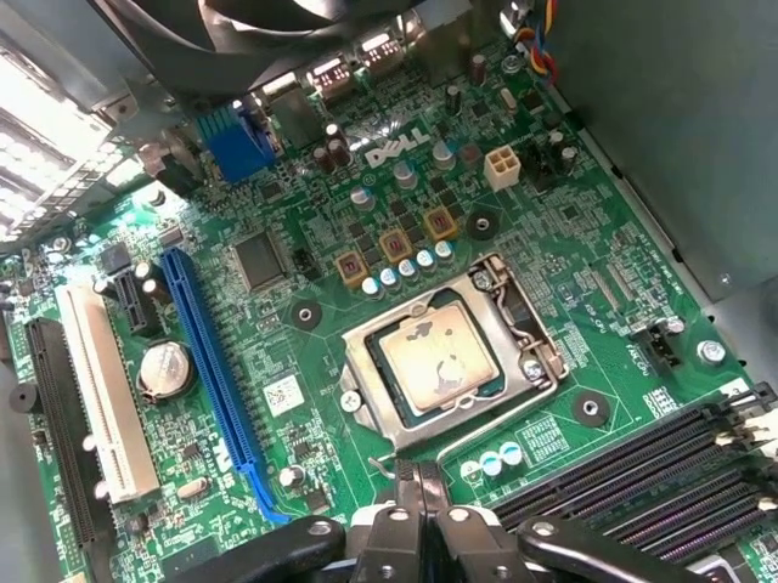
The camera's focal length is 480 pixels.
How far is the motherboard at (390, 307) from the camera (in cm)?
18.3
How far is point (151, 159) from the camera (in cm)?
18.2
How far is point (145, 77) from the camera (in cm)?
16.5
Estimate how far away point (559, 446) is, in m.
0.159
